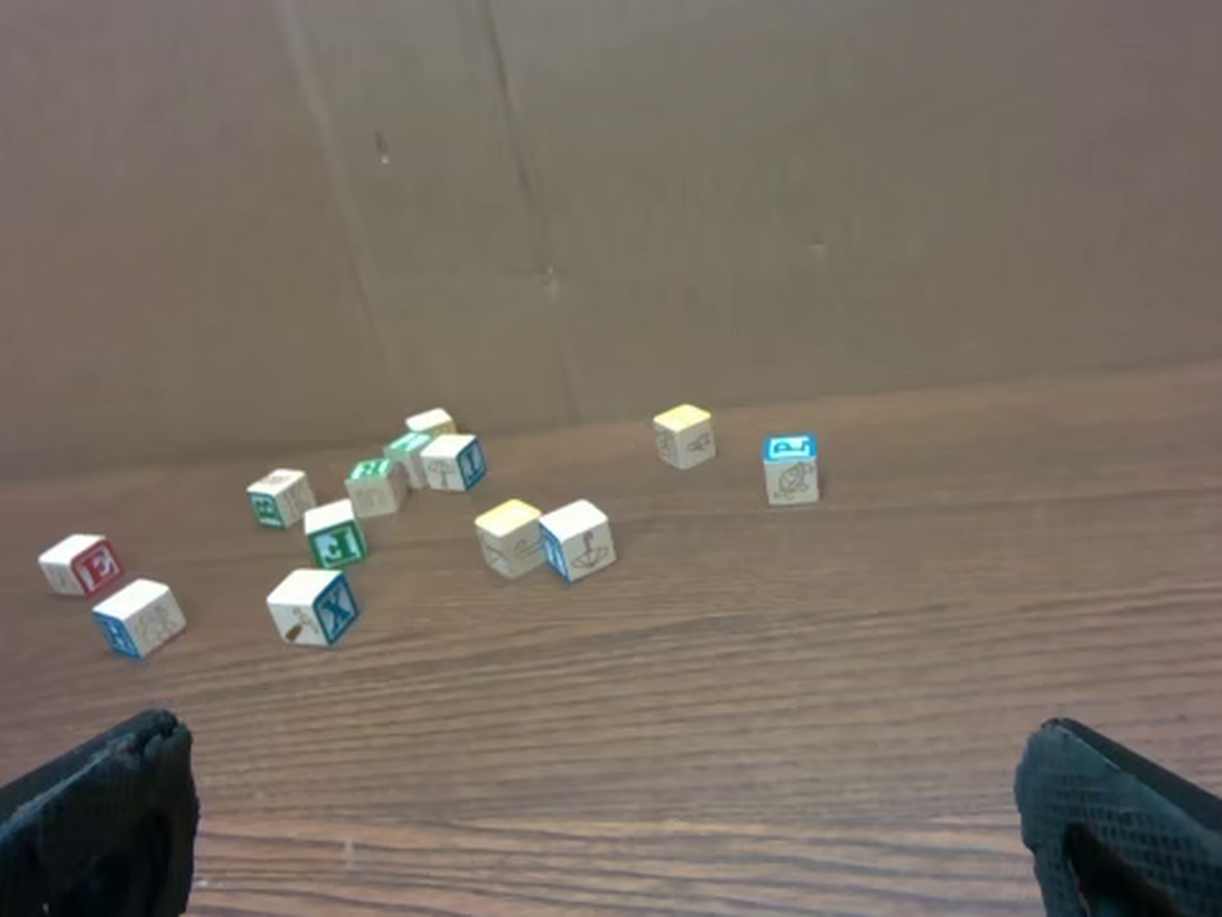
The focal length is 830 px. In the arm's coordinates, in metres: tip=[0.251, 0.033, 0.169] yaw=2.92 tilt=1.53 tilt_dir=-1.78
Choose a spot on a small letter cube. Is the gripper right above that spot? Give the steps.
Small letter cube: pixel (790, 449)
Where the gripper would land: below the image
Error right in the image ≈ 0.066 m
Error up in the image ≈ 0.363 m
Image right, in the arm's axes = (cos(yaw), sin(yaw)) = (cos(2.92), sin(2.92)) = (-0.976, 0.220)
Image up, in the arm's axes = (-sin(yaw), cos(yaw)) = (-0.220, -0.976)
Move = error right · image right + error up · image up = 0.066 · (-0.976, 0.220) + 0.363 · (-0.220, -0.976) = (-0.144, -0.340) m
New position = tip + move = (0.251, 0.033) + (-0.144, -0.340) = (0.107, -0.307) m
Distance to move = √((-0.144)² + (-0.340)²) = 0.369 m
Lined up (within 0.02 m)? 0.369 ≥ 0.02, so no
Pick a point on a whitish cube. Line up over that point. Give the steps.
Whitish cube: pixel (579, 551)
Where the gripper would land: below the image
Error right in the image ≈ -0.060 m
Error up in the image ≈ 0.310 m
Image right, in the arm's axes = (cos(yaw), sin(yaw)) = (cos(2.92), sin(2.92)) = (-0.976, 0.220)
Image up, in the arm's axes = (-sin(yaw), cos(yaw)) = (-0.220, -0.976)
Move = error right · image right + error up · image up = -0.060 · (-0.976, 0.220) + 0.310 · (-0.220, -0.976) = (-0.010, -0.316) m
New position = tip + move = (0.251, 0.033) + (-0.010, -0.316) = (0.241, -0.283) m
Distance to move = √((-0.010)² + (-0.316)²) = 0.316 m
Lined up already (within 0.02 m)? 0.316 ≥ 0.02, so no
